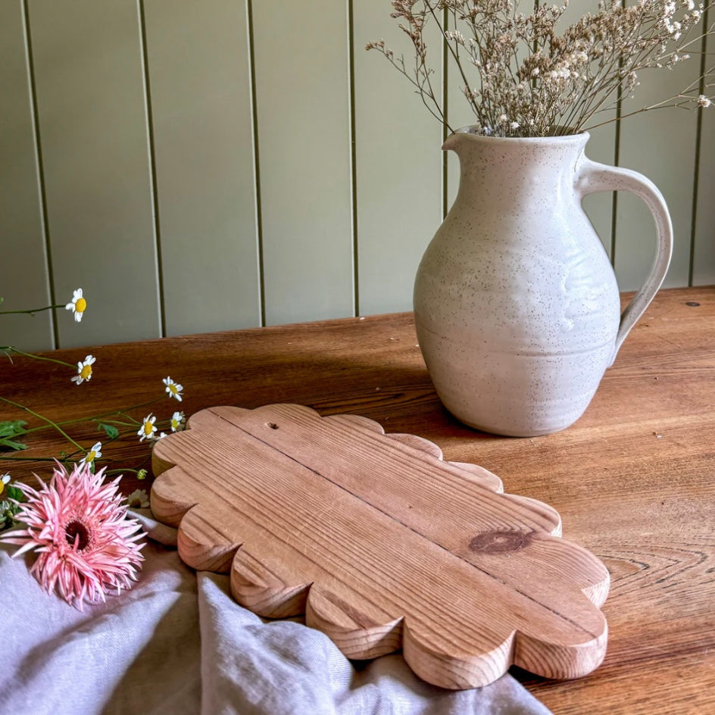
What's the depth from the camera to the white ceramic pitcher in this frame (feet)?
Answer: The camera is 3.5 ft from the white ceramic pitcher.
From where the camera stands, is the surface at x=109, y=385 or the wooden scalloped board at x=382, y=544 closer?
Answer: The wooden scalloped board at x=382, y=544, I think.
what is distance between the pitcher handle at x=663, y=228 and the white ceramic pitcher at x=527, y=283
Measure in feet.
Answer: Approximately 0.5 ft.
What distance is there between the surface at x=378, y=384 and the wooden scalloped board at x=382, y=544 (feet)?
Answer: My estimate is 1.1 ft.
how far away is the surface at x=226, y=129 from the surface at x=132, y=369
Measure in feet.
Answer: Roughly 0.8 ft.
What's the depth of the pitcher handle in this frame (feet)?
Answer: Roughly 3.7 ft.
